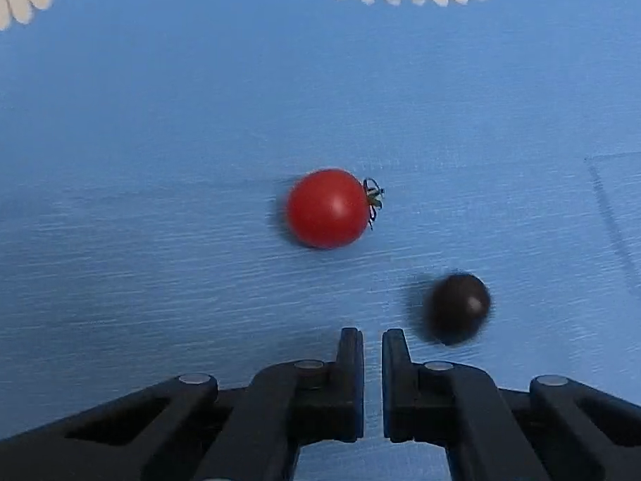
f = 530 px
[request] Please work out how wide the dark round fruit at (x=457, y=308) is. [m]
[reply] 0.023
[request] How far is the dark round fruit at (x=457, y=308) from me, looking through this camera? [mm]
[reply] 189
